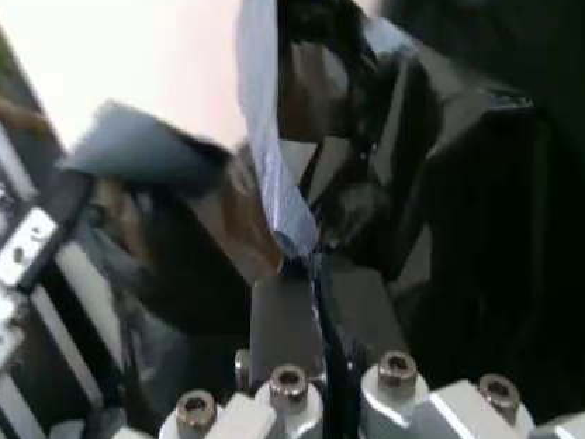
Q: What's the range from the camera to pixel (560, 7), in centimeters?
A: About 35.0 cm from the camera.
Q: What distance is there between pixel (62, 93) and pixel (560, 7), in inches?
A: 23.0 in
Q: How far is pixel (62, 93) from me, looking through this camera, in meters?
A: 0.626 m from the camera.
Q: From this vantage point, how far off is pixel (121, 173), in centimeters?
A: Maybe 22.5 cm.
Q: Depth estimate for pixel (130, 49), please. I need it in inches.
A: Roughly 21.9 in from the viewpoint.
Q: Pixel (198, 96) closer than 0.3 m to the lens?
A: No.
